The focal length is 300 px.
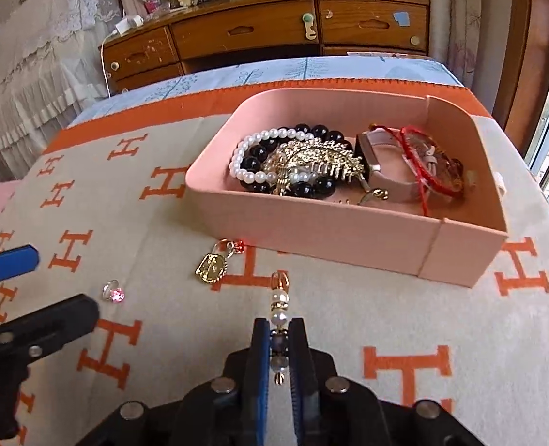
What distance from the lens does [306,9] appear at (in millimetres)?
728

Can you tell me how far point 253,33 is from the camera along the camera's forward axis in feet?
2.693

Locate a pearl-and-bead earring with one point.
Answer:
[279,304]

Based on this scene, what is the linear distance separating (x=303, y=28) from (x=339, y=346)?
3.070 feet

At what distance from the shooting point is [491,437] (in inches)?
3.37

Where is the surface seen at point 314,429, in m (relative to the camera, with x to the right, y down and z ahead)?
(0.010, 0.052, 0.061)

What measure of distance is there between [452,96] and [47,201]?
50.5cm

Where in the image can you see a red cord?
[422,158]

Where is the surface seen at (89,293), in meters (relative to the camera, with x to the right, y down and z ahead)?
(-0.138, 0.049, 0.185)

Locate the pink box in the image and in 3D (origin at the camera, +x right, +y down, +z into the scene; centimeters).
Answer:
[344, 226], at (3.5, 0.2, 14.4)

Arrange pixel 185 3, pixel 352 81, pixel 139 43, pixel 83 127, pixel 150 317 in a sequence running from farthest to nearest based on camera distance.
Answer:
1. pixel 185 3
2. pixel 139 43
3. pixel 83 127
4. pixel 352 81
5. pixel 150 317

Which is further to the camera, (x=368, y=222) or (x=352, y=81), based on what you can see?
(x=352, y=81)

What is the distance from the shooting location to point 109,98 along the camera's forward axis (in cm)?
48.7

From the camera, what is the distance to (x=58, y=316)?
9.5cm

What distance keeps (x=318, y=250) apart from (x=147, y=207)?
150 millimetres

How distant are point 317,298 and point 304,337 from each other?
5.7 cm

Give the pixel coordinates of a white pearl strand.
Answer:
(236, 168)

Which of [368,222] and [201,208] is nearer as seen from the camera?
[368,222]

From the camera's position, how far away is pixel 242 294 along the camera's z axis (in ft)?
0.543

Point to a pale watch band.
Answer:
(390, 184)

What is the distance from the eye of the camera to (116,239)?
0.706 ft

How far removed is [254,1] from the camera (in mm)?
734
